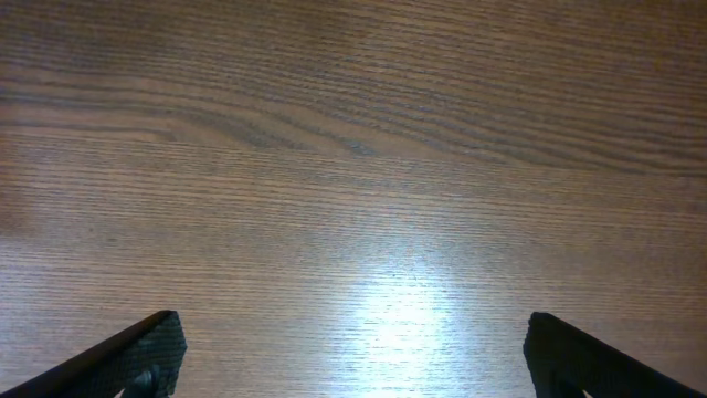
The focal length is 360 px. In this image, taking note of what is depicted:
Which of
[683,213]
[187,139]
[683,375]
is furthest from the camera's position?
[683,375]

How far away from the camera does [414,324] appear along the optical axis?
220mm

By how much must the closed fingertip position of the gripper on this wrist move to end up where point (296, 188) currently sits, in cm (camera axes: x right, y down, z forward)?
(-2.8, -4.0, 9.4)

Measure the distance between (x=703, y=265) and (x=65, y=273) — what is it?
15.15 inches

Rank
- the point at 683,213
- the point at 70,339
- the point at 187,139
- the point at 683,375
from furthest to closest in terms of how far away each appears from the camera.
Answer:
the point at 683,375, the point at 683,213, the point at 70,339, the point at 187,139

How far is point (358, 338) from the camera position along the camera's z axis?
0.217 m

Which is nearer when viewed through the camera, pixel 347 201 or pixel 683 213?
pixel 347 201

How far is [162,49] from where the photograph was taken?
0.163 metres

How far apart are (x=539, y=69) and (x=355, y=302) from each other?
16.3 cm

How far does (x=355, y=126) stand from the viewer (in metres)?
0.184

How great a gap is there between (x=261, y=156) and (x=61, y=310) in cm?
13.7

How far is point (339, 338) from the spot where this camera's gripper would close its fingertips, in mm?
131

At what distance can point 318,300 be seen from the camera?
20.7 centimetres

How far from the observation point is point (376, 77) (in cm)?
17.9

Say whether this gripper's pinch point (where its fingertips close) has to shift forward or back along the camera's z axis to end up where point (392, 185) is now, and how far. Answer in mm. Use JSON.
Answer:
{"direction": "forward", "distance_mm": 100}

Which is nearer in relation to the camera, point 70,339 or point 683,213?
point 70,339

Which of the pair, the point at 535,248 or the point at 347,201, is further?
the point at 535,248

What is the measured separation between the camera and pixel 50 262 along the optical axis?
18.2 cm

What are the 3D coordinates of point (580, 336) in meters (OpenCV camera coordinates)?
(0.049, 0.029, 0.075)

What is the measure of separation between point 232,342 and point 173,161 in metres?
0.108

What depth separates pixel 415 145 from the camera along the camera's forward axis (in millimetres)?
190

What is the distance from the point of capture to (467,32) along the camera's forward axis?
178mm

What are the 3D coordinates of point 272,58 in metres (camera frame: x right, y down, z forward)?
(-0.037, -0.066, 0.170)

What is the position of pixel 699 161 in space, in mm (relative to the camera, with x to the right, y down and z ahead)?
(210, -21, 214)

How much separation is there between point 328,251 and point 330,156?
0.175ft

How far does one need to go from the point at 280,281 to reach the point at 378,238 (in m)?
0.060

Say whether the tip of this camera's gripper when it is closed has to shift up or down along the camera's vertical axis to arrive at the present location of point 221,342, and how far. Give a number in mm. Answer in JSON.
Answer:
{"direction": "down", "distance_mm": 49}
